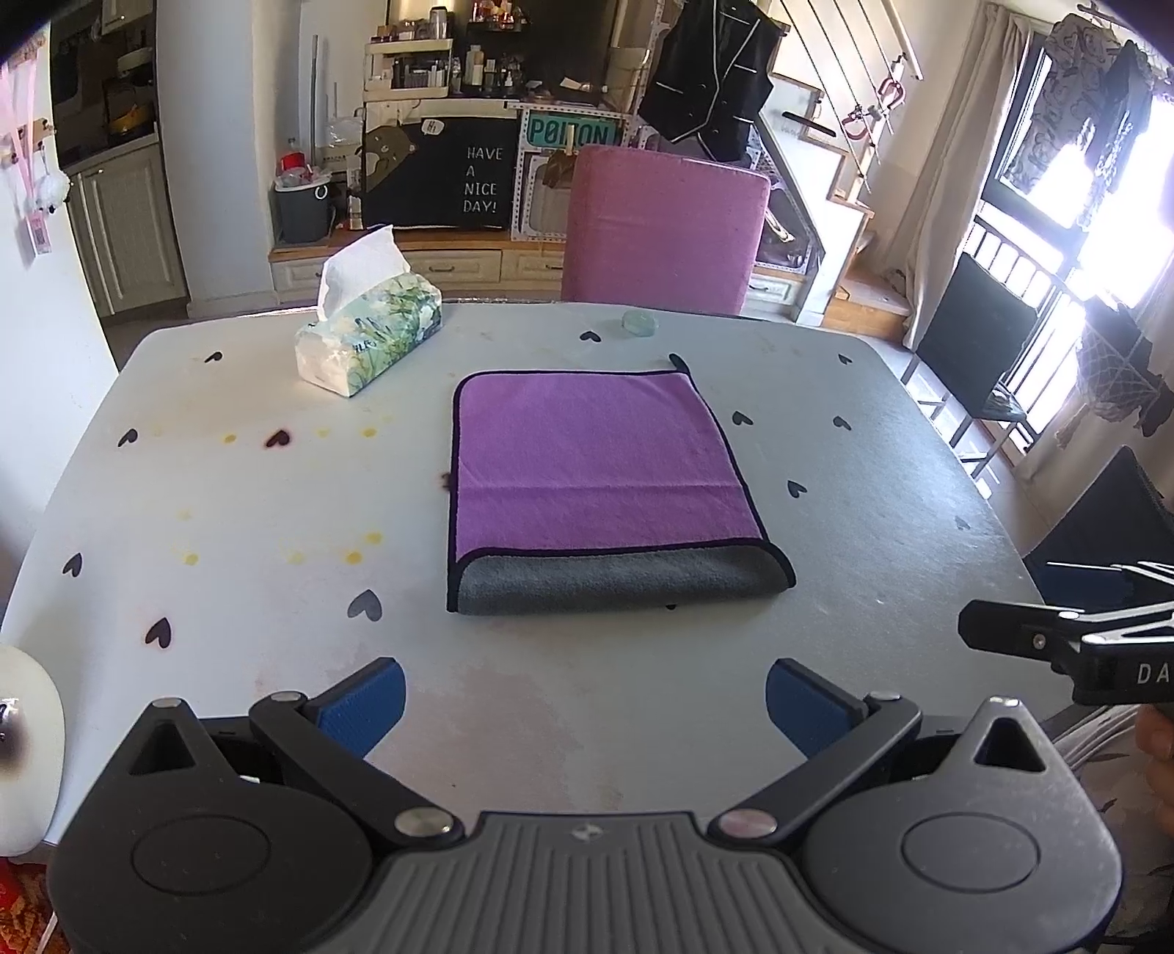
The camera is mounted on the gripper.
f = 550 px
Query: Would the tissue box at [376, 310] fit inside a box that only just holds the purple towel at [601, 492]?
Result: yes
Query: If held right in front of the wrist camera, which would block less of the view, the tissue box at [376, 310] or the purple towel at [601, 492]?
Result: the tissue box
